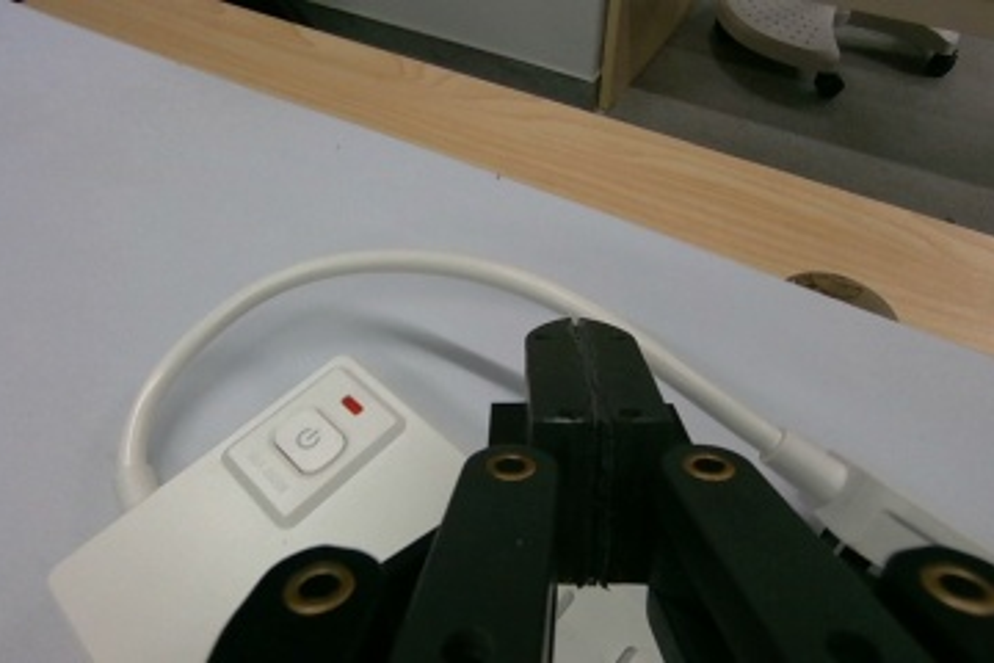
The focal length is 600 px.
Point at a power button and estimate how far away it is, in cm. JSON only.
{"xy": [310, 443], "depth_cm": 14.9}
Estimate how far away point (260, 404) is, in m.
0.188
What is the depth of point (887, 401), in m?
0.191
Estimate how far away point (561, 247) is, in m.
0.233
